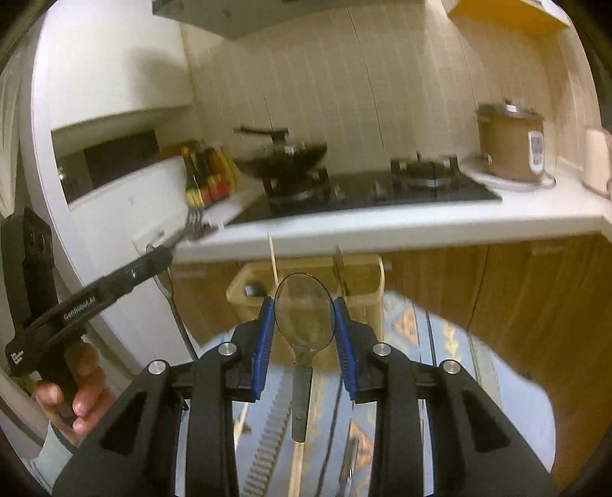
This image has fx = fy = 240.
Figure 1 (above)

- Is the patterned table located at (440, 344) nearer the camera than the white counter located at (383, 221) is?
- yes
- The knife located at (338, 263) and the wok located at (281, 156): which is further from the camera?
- the wok
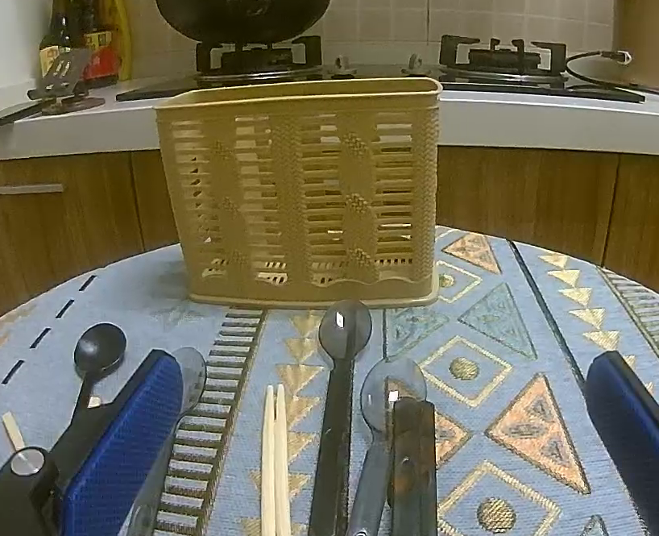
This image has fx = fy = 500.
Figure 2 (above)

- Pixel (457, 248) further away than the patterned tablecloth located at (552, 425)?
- yes
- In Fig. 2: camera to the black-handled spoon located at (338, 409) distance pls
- approx. 9.9 inches
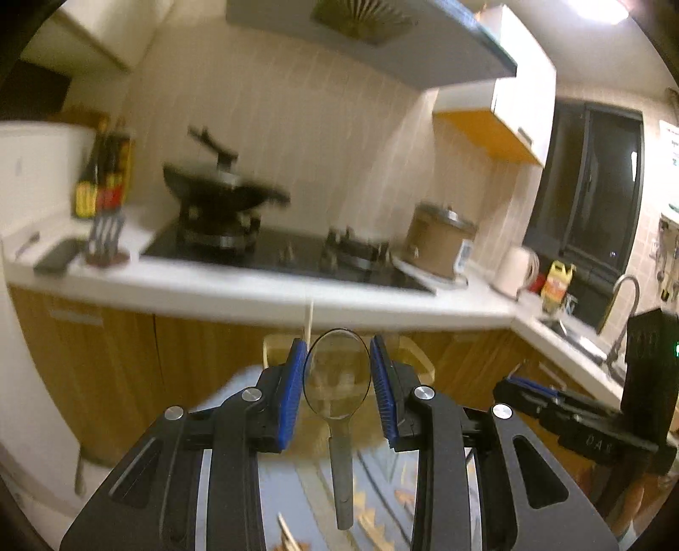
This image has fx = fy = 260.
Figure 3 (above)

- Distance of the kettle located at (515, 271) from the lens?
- approx. 37.5 inches
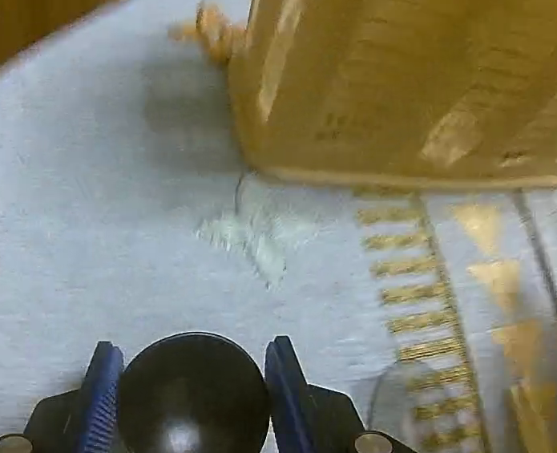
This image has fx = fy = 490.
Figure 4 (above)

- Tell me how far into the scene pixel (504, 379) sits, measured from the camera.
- approx. 6.6 inches
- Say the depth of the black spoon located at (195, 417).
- approx. 4.3 inches
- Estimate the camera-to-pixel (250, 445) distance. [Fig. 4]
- approx. 4.4 inches
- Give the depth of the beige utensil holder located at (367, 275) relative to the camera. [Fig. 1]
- approx. 10.9 inches
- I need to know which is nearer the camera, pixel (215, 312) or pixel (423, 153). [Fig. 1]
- pixel (215, 312)
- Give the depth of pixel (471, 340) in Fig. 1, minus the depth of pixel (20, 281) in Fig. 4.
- 4.8 inches
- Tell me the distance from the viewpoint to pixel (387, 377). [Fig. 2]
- approx. 10.7 inches
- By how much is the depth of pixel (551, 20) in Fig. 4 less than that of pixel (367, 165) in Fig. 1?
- 31.0 inches
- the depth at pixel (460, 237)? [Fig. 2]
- approx. 16.6 inches
